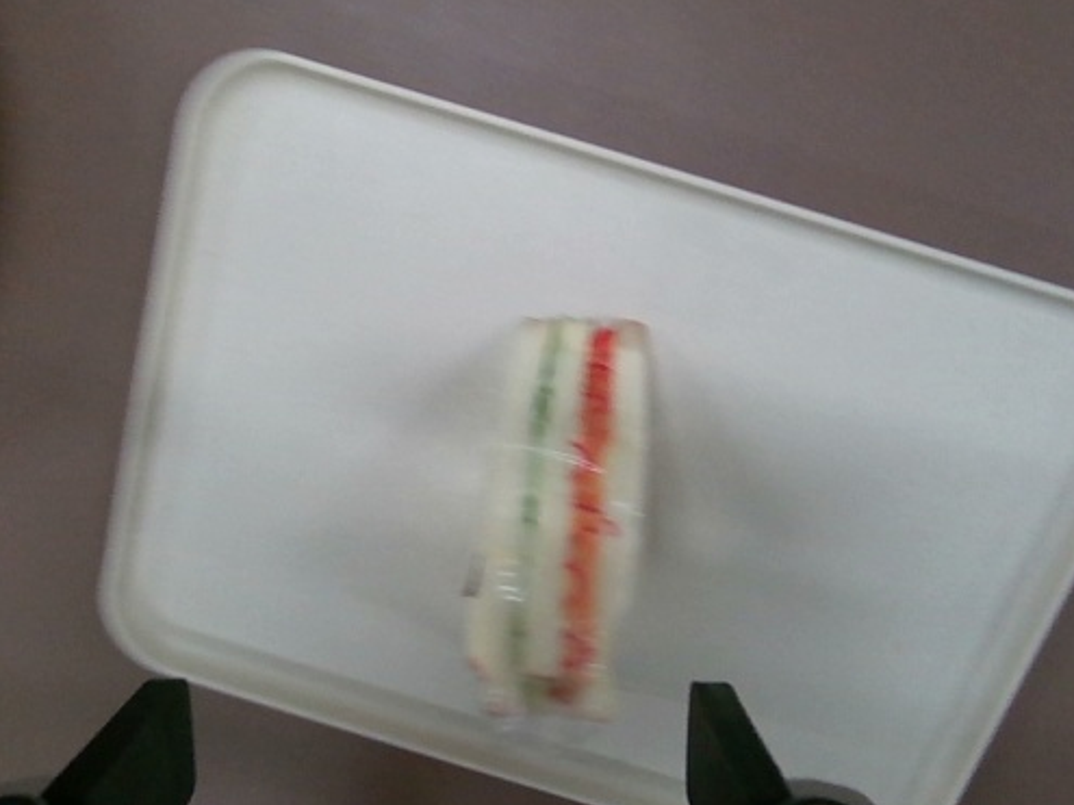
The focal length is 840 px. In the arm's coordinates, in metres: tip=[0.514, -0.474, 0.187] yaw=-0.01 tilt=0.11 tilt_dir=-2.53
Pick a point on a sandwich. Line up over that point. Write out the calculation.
Sandwich: pixel (563, 521)
Going straight down, the gripper lands at: (509, 479)
Gap right in the image: about 0.020 m
Gap up in the image: about -0.013 m
Image right, in the arm's axes = (cos(yaw), sin(yaw)) = (cos(-0.01), sin(-0.01)) = (1.000, -0.010)
Image up, in the arm's axes = (-sin(yaw), cos(yaw)) = (0.010, 1.000)
Move = gap right * image right + gap up * image up = 0.020 * (1.000, -0.010) + (-0.013) * (0.010, 1.000) = (0.020, -0.013) m
New position = tip + move = (0.514, -0.474) + (0.020, -0.013) = (0.534, -0.487) m
Distance to move = sqrt(0.020^2 + (-0.013)^2) = 0.024 m
Lined up before the move (within 0.02 m)? 0.024 >= 0.02, so no
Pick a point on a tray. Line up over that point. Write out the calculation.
Tray: pixel (851, 415)
Going straight down, the gripper lands at: (509, 479)
Gap right in the image: about 0.131 m
Gap up in the image: about 0.015 m
Image right, in the arm's axes = (cos(yaw), sin(yaw)) = (cos(-0.01), sin(-0.01)) = (1.000, -0.010)
Image up, in the arm's axes = (-sin(yaw), cos(yaw)) = (0.010, 1.000)
Move = gap right * image right + gap up * image up = 0.131 * (1.000, -0.010) + 0.015 * (0.010, 1.000) = (0.131, 0.014) m
New position = tip + move = (0.514, -0.474) + (0.131, 0.014) = (0.645, -0.460) m
Distance to move = sqrt(0.131^2 + 0.014^2) = 0.132 m
Lined up before the move (within 0.02 m)? 0.132 >= 0.02, so no
